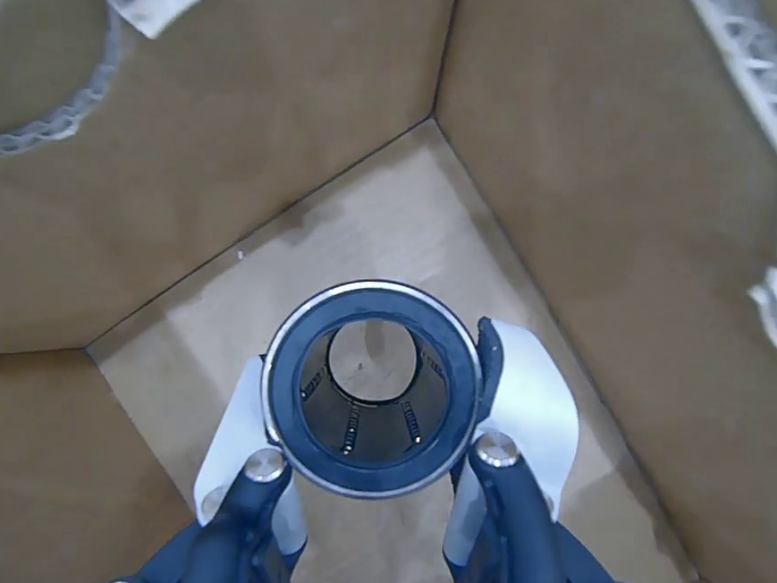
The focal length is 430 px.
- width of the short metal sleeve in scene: 5 centimeters.
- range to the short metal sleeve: 11 centimeters.
